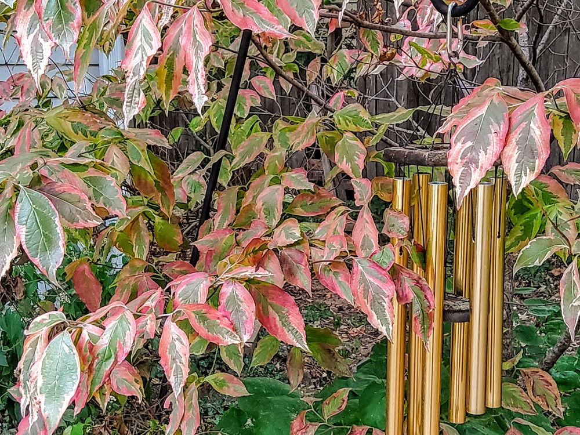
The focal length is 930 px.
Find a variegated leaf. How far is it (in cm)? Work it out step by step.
Pixel: (138, 61)
Endpoints: (127, 126), (147, 6)
Size in pixels = √((147 − 127)² + (126 − 6)²) = 122 px
Actual size ≈ 10.8 cm
Distance from the camera = focal length × actual size ÷ size in pixels = 930 × 10.8 ÷ 122 = 82.3 cm
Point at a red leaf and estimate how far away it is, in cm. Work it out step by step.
Pixel: (477, 144)
Endpoints: (457, 206), (498, 95)
Size in pixels = √((498 − 457)² + (206 − 95)²) = 118 px
Actual size ≈ 10.2 cm
Distance from the camera = focal length × actual size ÷ size in pixels = 930 × 10.2 ÷ 118 = 80.4 cm
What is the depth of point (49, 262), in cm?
83.6
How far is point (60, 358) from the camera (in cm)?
80.4
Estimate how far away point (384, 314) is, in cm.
90.7
